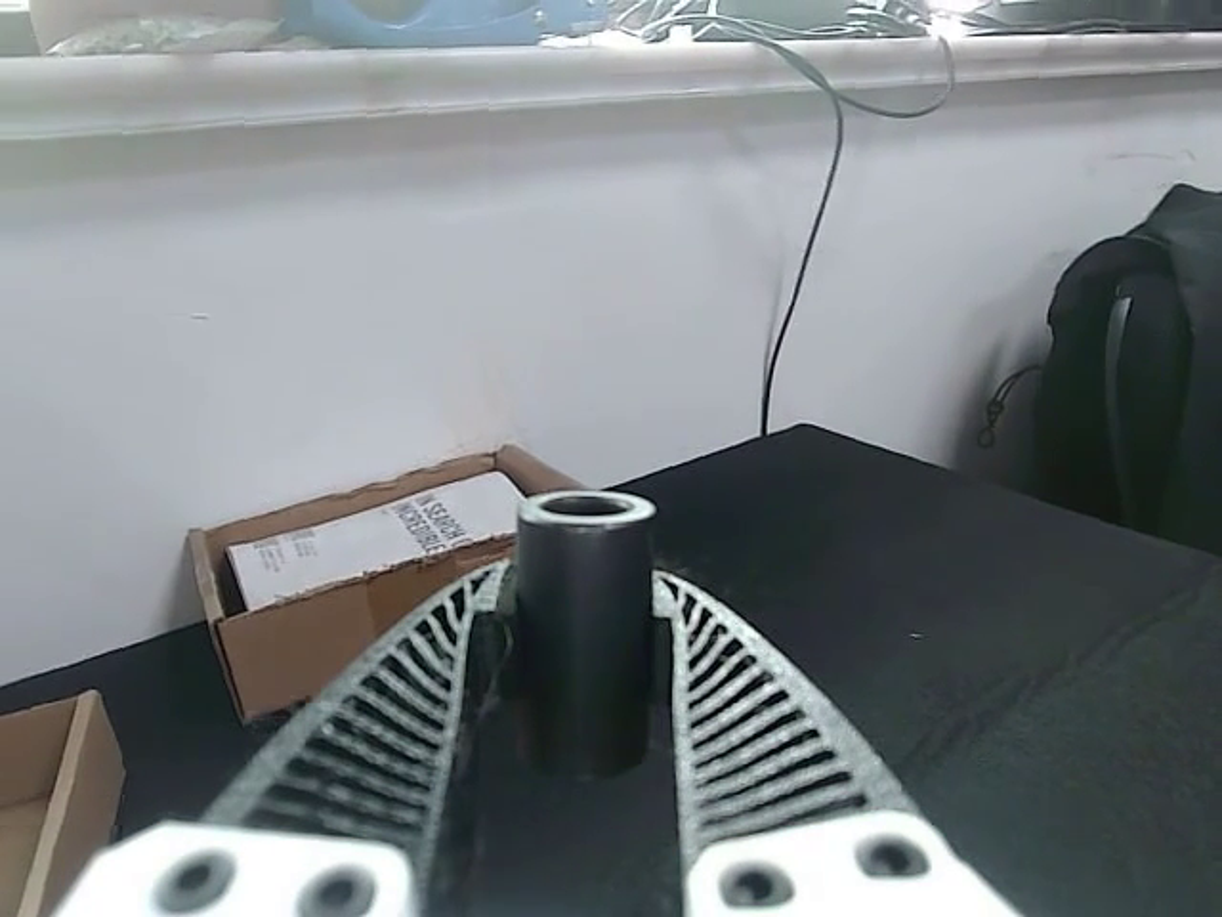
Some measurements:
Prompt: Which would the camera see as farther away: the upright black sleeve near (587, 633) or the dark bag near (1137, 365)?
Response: dark bag

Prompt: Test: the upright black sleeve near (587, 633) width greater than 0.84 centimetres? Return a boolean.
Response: True

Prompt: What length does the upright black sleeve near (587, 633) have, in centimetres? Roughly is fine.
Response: 4

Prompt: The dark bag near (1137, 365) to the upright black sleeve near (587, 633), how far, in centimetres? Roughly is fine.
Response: 68

